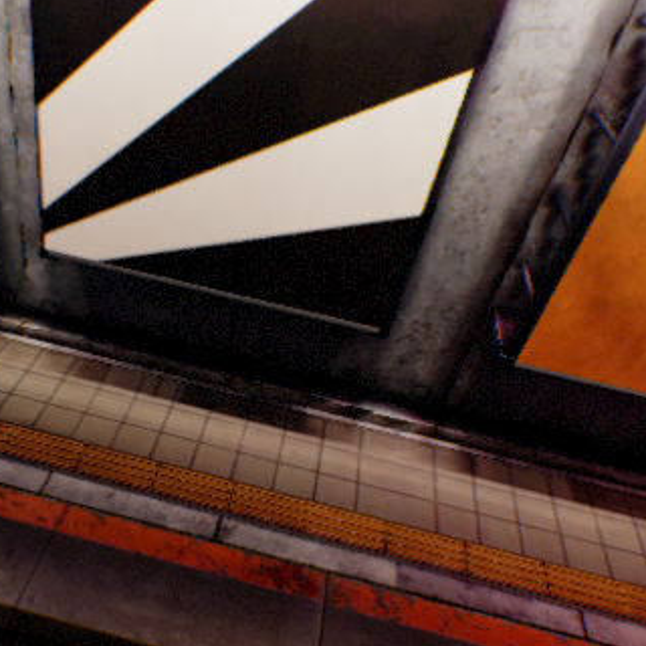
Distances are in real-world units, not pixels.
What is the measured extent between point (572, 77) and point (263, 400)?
3.43 meters

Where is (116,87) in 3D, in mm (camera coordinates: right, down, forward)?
(-1336, -1476, 4122)

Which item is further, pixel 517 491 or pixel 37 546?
pixel 517 491

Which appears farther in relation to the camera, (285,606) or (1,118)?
(1,118)

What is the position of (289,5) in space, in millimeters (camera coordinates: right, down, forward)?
(-221, -1755, 3829)

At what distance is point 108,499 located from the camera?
15.3 feet

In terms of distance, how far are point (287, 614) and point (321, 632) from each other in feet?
0.85

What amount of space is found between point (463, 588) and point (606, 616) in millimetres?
1083

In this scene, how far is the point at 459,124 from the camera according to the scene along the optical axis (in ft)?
13.6

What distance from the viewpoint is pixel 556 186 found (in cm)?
499

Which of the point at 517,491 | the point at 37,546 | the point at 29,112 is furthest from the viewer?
the point at 517,491

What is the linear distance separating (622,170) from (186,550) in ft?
12.2

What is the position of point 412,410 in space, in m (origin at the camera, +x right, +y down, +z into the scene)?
(0.80, 0.85, 6.18)

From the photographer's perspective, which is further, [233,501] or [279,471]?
[279,471]

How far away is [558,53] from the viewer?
14.9ft

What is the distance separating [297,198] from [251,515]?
94.2 inches

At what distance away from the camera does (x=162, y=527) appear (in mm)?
4602

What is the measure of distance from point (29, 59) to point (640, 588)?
6.15 metres

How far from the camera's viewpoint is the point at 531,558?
17.3 feet

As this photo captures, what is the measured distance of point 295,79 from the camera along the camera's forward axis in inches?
159

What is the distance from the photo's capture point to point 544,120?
475 centimetres

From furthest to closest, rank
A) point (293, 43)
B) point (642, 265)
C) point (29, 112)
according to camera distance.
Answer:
point (29, 112) → point (642, 265) → point (293, 43)

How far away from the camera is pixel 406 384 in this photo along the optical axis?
604 cm
